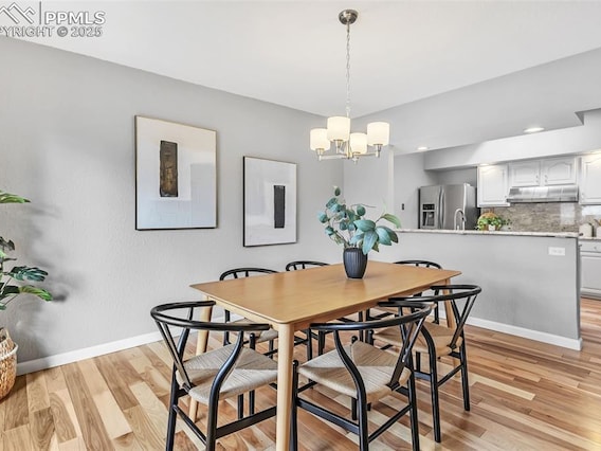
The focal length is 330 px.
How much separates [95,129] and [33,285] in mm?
1329

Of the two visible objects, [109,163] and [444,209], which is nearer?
[109,163]

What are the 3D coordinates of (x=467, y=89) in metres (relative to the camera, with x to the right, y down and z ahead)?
(1.74, -1.41, 3.43)

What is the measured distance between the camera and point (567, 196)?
4760 millimetres

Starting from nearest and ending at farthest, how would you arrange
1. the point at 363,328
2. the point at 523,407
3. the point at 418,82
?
the point at 363,328, the point at 523,407, the point at 418,82

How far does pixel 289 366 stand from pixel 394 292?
0.76 m

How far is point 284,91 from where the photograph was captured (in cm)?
360

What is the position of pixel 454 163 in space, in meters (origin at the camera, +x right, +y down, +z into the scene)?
(2.65, -1.06, 5.66)

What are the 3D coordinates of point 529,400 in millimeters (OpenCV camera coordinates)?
(1460, 1114, 2084)

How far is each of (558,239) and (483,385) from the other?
162 cm

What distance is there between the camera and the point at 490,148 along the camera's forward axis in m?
5.30

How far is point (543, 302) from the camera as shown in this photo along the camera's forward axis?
3.06 m

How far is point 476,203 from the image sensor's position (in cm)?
580

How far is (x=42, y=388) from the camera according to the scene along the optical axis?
238 centimetres

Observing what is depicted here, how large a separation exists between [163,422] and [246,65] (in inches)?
109

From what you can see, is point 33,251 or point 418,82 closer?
point 33,251

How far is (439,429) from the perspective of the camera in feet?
5.72

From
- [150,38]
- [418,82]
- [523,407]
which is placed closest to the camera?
[523,407]

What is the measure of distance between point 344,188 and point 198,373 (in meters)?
3.66

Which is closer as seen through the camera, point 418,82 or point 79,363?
point 79,363

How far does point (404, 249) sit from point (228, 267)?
2.13 metres

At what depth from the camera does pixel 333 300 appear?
1709mm

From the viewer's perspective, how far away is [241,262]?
3.80m
